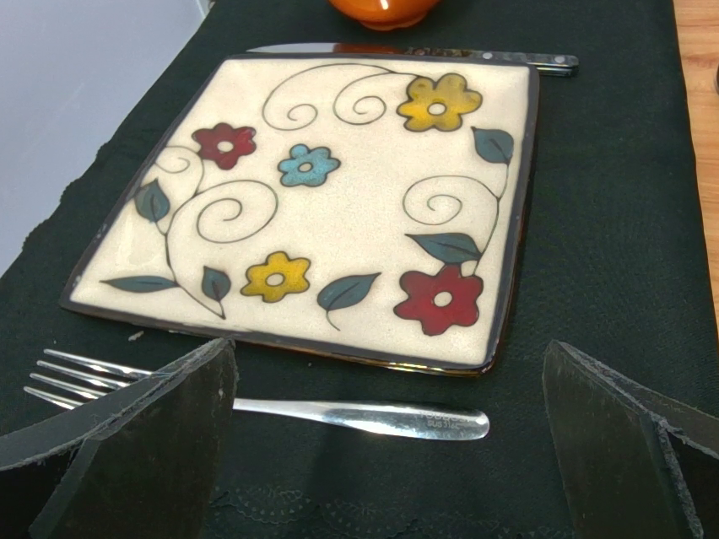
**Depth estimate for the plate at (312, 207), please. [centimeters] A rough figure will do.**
30 cm

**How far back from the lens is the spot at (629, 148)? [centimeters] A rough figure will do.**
30 cm

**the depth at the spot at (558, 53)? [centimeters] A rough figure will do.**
36 cm

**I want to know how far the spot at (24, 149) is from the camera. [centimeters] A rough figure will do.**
38 cm

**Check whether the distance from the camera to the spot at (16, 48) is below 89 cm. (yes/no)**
yes

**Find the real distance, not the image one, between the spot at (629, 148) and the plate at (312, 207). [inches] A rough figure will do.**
7 in

